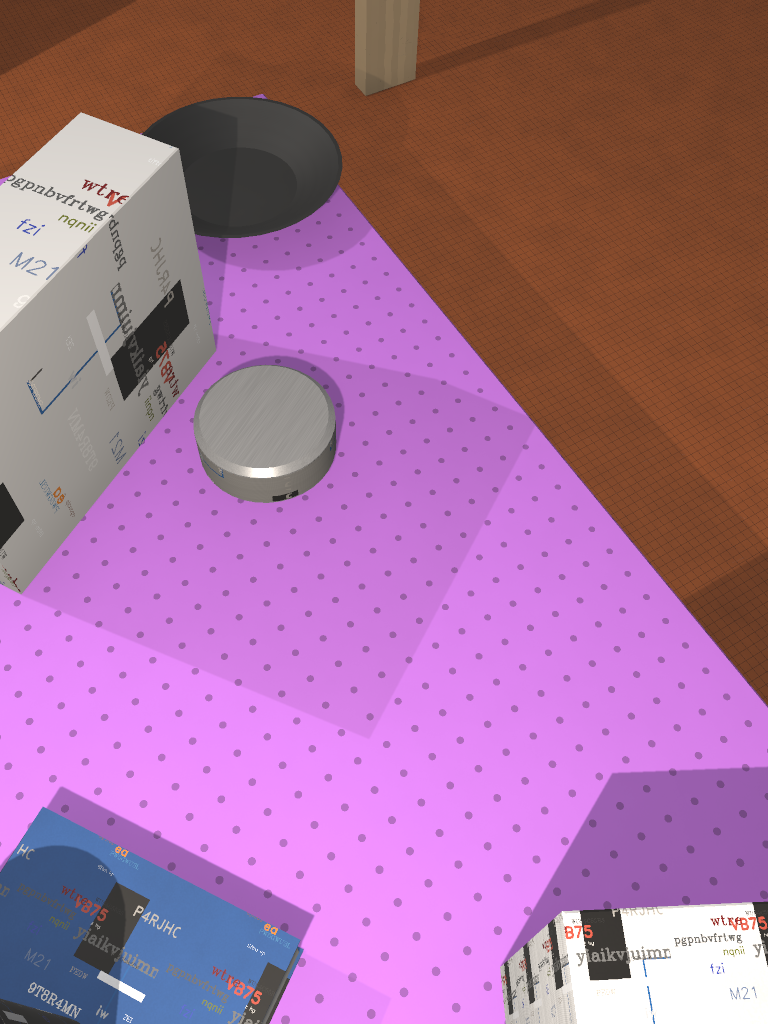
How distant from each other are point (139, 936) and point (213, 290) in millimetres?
424

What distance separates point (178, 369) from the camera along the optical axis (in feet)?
1.97

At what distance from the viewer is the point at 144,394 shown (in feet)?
1.88

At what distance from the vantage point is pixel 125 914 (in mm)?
422

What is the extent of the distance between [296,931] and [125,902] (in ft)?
0.27

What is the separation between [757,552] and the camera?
131.6cm

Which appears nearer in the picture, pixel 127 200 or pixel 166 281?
pixel 127 200

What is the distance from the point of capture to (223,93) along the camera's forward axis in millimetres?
1820

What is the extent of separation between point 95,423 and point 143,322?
0.06 metres

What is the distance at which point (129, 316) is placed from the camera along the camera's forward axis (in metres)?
0.52

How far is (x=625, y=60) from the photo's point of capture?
75.18 inches

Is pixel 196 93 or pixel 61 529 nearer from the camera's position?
pixel 61 529

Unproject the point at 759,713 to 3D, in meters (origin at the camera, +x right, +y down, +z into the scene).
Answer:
(0.203, 0.109, 0.514)

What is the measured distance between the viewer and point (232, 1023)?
40.1 centimetres

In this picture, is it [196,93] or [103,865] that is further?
[196,93]

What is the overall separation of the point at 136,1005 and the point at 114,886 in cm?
5.0

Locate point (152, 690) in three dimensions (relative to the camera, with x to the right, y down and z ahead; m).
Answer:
(-0.125, 0.096, 0.512)

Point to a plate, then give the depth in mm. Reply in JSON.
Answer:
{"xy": [250, 164], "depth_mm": 733}
